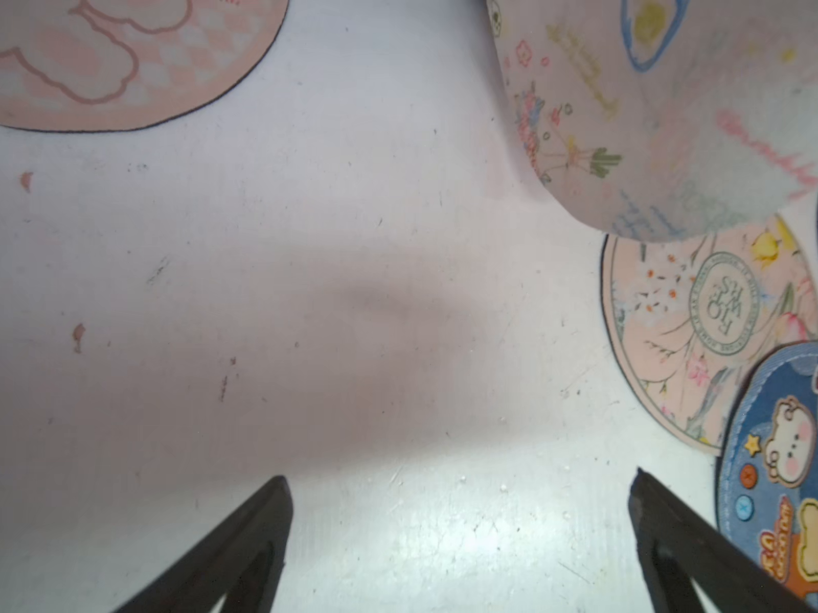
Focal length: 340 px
are my fingertips right of the pink floral coaster at pixel x=711, y=299? Answer: Nope.
Without touching the camera, which way should the blue bear-and-cake coaster at pixel x=817, y=499 be moved sideways so that it's centred horizontally in the frame? Answer: Left.
To get to the pink floral coaster at pixel x=711, y=299, does the blue bear-and-cake coaster at pixel x=817, y=499 need to travel up or down in the frame? Answer: Up.
